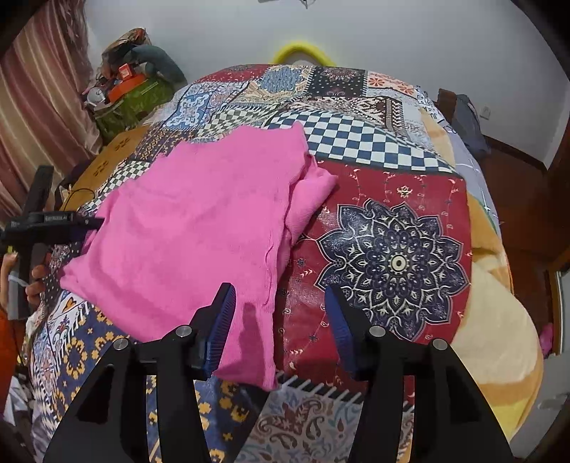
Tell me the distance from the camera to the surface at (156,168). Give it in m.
0.258 m, roughly.
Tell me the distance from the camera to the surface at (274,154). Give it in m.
0.210 m, roughly.
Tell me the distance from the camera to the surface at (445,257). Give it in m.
0.133 m, roughly.
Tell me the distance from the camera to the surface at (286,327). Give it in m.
0.151 m, roughly.
